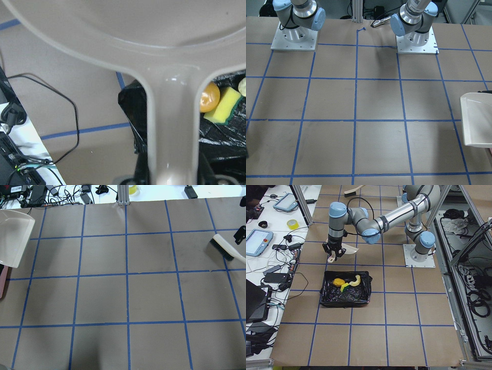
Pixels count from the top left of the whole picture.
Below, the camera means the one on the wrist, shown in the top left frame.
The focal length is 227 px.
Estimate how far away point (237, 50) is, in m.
0.155
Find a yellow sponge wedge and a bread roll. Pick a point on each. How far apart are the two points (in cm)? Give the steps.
Yellow sponge wedge: pixel (222, 103), depth ~ 39.3 cm
Bread roll: pixel (209, 97), depth ~ 38.4 cm
Gap in the image plane ~ 2.8 cm
Depth gap = 39.3 - 38.4 = 0.9 cm
Distance = sqrt(gap in the image plane**2 + depth gap**2) = sqrt(2.8**2 + 0.9**2) = 2.9 cm
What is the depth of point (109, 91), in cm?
43.6
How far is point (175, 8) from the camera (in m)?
0.166
